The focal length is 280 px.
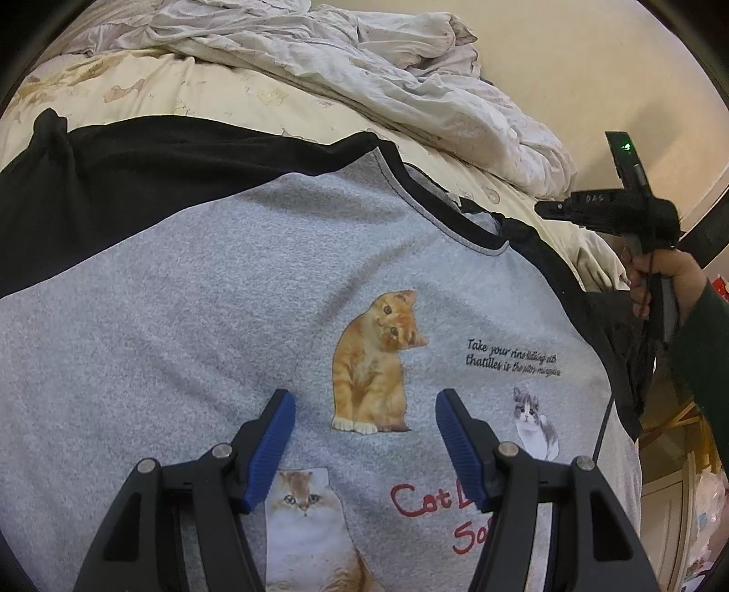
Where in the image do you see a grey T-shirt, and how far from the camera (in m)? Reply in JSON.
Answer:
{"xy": [182, 318], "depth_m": 0.112}

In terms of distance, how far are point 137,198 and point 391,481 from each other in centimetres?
21.5

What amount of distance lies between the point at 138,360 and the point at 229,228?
87mm

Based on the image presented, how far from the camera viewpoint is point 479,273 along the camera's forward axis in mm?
201

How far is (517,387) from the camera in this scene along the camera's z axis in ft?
0.56

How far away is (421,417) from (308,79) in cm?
47.5

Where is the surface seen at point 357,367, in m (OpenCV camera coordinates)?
(-0.003, 0.026, 0.138)

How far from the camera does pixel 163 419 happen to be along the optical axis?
0.09m

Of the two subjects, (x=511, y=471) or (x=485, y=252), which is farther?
(x=485, y=252)

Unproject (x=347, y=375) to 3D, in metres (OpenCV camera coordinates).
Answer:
(-0.008, 0.029, 0.135)

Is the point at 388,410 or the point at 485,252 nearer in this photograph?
the point at 388,410

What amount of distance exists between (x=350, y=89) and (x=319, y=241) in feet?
1.10

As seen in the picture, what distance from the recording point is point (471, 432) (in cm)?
8.3

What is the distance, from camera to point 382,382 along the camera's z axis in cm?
13.9

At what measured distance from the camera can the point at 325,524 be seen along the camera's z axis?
0.310 ft

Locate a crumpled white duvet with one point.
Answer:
[364, 59]

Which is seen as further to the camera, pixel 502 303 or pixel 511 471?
pixel 502 303

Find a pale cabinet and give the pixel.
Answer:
[670, 501]

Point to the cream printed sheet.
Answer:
[182, 91]

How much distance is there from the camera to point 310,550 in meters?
0.09

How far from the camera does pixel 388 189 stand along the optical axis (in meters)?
0.20
